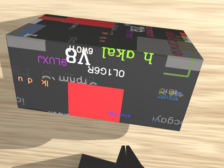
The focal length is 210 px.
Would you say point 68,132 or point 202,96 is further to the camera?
point 68,132

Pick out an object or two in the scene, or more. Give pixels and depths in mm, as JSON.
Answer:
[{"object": "box", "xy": [104, 70], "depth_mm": 101}]

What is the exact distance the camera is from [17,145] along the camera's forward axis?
0.698ft

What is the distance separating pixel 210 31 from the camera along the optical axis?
0.448ft

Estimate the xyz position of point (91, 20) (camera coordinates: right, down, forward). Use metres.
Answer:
(-0.014, -0.042, 0.137)

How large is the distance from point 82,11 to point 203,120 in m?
0.129

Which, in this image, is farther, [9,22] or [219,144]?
[219,144]

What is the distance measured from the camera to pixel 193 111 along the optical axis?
168 mm

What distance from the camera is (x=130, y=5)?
0.440 feet

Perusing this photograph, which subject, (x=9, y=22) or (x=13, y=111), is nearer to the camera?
(x=9, y=22)

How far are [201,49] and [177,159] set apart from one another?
111mm

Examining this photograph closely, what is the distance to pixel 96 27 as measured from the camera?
12.4 centimetres

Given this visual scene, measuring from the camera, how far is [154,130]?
7.21 inches

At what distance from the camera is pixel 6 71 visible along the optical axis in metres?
0.170

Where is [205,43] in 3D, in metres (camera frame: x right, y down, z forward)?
(0.063, -0.027, 0.141)

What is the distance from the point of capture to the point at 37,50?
0.329ft

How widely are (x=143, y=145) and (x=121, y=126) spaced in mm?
29

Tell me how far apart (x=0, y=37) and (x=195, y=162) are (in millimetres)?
200
